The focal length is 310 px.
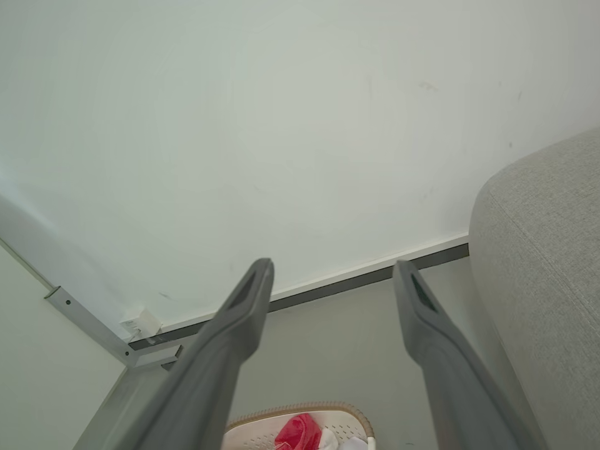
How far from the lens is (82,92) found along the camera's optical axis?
71.4 centimetres

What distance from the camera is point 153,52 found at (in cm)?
64.9

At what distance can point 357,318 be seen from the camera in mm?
764

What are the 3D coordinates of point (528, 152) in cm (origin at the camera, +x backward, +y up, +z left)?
(-60.2, 15.7, -48.2)

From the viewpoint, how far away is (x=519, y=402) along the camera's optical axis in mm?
416

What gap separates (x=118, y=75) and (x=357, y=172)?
532 mm

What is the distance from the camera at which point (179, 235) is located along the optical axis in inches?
34.35

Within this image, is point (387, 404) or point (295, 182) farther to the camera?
point (295, 182)

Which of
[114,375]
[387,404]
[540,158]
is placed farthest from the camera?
[114,375]

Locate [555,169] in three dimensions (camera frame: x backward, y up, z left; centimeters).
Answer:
(-32.7, 6.8, -29.9)

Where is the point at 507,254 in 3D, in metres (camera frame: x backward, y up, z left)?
(-0.321, -0.032, -0.236)

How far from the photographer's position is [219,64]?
63.7cm

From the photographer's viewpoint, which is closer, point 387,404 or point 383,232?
point 387,404

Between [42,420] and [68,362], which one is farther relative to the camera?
[68,362]

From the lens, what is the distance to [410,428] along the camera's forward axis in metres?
0.486

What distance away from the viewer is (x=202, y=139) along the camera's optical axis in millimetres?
722

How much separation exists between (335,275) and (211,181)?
0.401 meters

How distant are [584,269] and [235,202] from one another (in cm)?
69.4

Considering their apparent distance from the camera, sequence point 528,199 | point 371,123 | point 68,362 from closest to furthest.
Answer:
point 528,199 → point 371,123 → point 68,362

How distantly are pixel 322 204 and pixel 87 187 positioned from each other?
599 millimetres

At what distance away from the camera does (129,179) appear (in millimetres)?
807

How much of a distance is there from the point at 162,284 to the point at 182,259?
0.139 m

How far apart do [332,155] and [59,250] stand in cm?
87.1
